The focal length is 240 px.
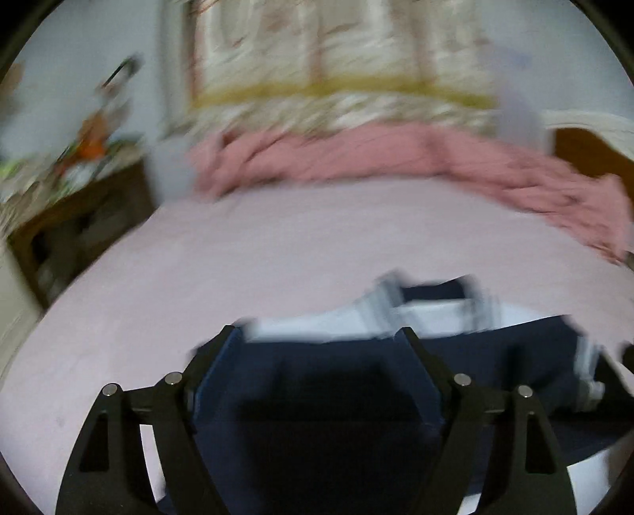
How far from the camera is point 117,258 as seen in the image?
47.4 cm

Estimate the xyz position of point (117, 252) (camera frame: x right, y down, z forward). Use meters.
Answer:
(-0.546, -0.032, 0.506)

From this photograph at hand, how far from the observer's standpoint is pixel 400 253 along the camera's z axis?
0.40m

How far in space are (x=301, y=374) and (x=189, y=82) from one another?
4.042ft

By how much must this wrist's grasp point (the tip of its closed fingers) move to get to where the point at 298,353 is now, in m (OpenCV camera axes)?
(-0.017, 0.056, 0.106)

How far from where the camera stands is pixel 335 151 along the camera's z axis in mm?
775

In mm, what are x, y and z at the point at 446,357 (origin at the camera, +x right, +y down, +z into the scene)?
(134, 95, 211)

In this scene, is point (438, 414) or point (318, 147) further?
point (318, 147)

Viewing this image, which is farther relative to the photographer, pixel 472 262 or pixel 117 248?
pixel 117 248

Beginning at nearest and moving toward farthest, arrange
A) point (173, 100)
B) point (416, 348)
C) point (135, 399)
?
point (135, 399) < point (416, 348) < point (173, 100)

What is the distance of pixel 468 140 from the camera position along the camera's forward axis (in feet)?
2.23

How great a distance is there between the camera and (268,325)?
283 millimetres

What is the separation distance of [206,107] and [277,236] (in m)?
0.84

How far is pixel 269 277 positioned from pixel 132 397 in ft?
1.01

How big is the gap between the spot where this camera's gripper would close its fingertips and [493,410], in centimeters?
9.8

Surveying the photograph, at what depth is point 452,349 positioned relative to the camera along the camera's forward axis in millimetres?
217

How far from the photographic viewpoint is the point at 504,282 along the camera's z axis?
30.6 cm

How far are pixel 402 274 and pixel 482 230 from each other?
28.0 centimetres

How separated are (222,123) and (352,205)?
2.450 ft

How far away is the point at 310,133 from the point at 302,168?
0.35 meters

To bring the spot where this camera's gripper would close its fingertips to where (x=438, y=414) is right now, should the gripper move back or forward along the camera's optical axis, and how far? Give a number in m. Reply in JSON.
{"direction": "back", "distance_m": 0.069}

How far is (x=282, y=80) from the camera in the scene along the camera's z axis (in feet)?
2.85

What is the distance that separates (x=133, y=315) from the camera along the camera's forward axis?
0.30 metres

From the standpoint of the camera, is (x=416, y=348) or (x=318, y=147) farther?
(x=318, y=147)

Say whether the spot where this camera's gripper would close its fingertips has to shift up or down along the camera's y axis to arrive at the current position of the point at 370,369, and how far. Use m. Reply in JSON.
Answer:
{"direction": "down", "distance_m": 0.064}

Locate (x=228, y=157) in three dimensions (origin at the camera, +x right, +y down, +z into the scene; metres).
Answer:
(-0.295, -0.360, 0.732)

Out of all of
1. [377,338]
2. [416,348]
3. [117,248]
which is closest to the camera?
[416,348]
